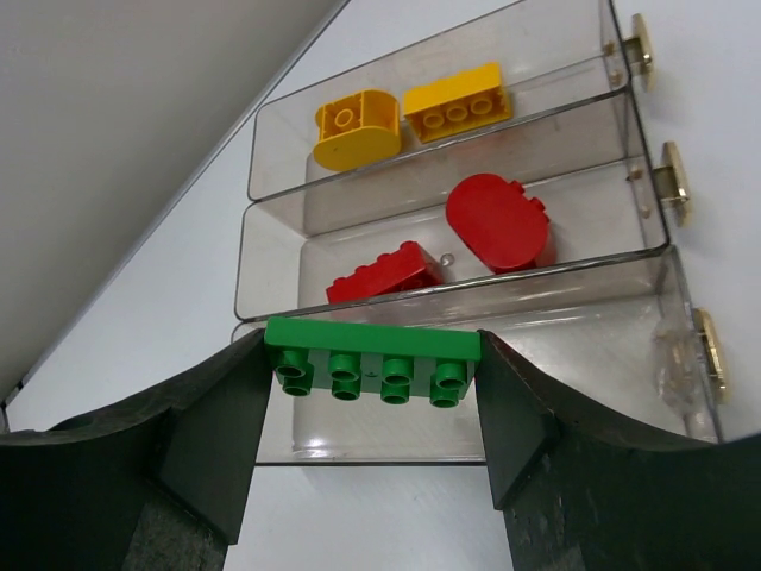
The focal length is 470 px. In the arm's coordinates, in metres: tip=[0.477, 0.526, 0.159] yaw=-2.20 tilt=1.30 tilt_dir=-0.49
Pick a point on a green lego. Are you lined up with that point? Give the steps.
Green lego: pixel (352, 359)
Going straight down, the gripper lands at: (372, 342)
Gap right in the picture ≈ 0.000 m
Gap up in the picture ≈ -0.009 m
Picture right, in the arm's axes = (cos(yaw), sin(yaw)) = (cos(-2.20), sin(-2.20)) = (-0.589, -0.808)
Picture up, in the arm's axes = (-sin(yaw), cos(yaw)) = (0.808, -0.589)
Move = gap right · picture right + gap up · picture up = 0.000 · (-0.589, -0.808) + (-0.009) · (0.808, -0.589) = (-0.007, 0.005) m
Goal = tip + move = (0.477, 0.526) + (-0.007, 0.005) = (0.470, 0.531) m
Length of the move = √((-0.007)² + 0.005²) = 0.009 m
Lined up (within 0.02 m)? 0.009 < 0.02, so yes
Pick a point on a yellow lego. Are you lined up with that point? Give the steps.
Yellow lego: pixel (469, 100)
Going straight down, the gripper lands at: (372, 342)
Gap right in the picture ≈ 0.013 m
Gap up in the picture ≈ 0.176 m
Picture right, in the arm's axes = (cos(yaw), sin(yaw)) = (cos(-2.20), sin(-2.20)) = (-0.589, -0.808)
Picture up, in the arm's axes = (-sin(yaw), cos(yaw)) = (0.808, -0.589)
Move = gap right · picture right + gap up · picture up = 0.013 · (-0.589, -0.808) + 0.176 · (0.808, -0.589) = (0.135, -0.114) m
Goal = tip + move = (0.477, 0.526) + (0.135, -0.114) = (0.612, 0.412) m
Length of the move = √(0.135² + (-0.114)²) = 0.177 m
Lined up (within 0.02 m)? 0.177 ≥ 0.02, so no
